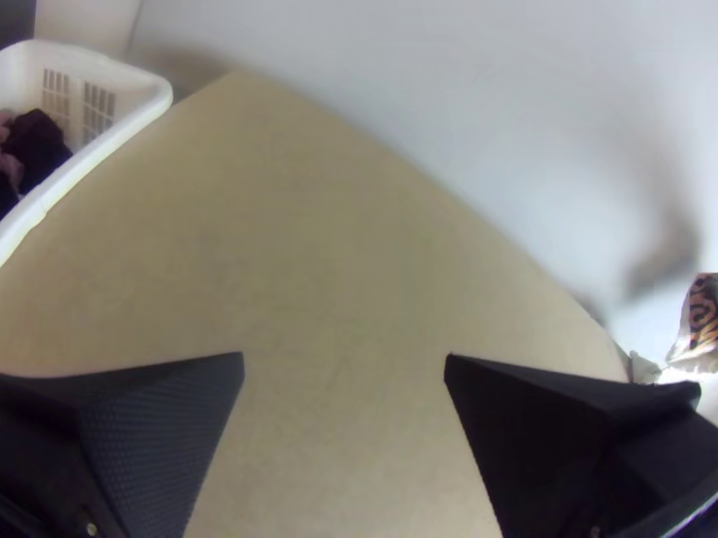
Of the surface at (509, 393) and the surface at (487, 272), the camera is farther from the surface at (487, 272).
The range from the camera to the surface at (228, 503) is 17.2 centimetres.
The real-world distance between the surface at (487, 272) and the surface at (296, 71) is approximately 48.4 centimetres.
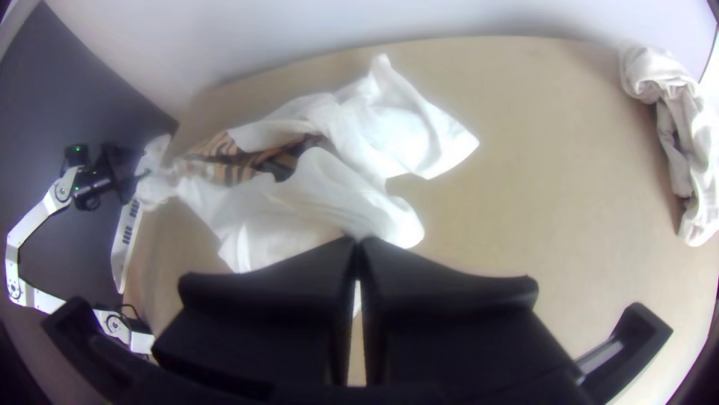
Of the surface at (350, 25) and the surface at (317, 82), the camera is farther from the surface at (350, 25).
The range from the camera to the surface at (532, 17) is 33.9 centimetres.
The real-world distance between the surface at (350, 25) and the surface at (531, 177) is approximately 47.8 centimetres.
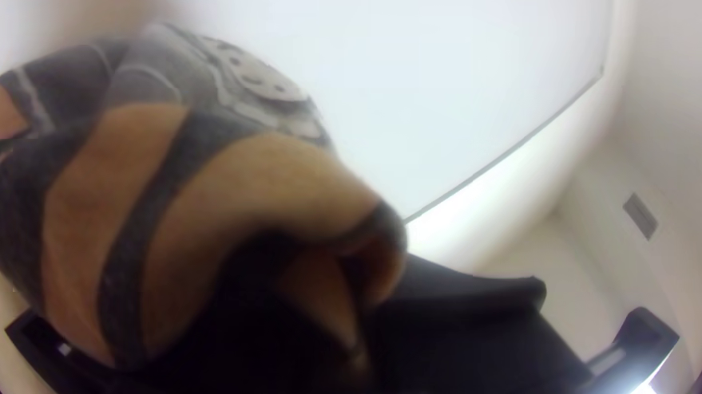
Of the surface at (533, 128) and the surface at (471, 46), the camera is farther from the surface at (533, 128).
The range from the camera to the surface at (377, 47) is 27.1 centimetres.
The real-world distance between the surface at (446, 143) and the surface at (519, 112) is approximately 20.3 centimetres.
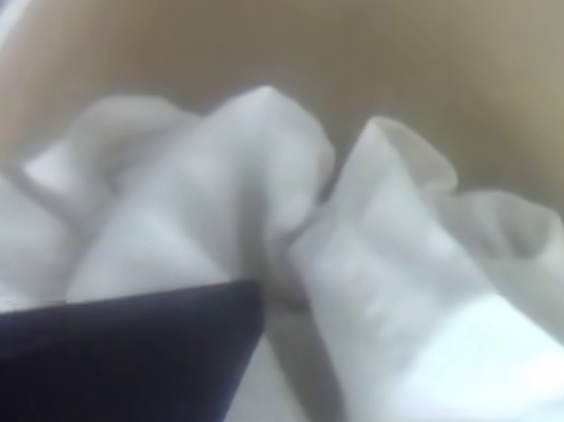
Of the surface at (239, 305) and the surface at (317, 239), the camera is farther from the surface at (317, 239).
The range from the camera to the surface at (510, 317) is 11.2 centimetres.
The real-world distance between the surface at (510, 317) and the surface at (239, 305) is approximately 5.4 centimetres.
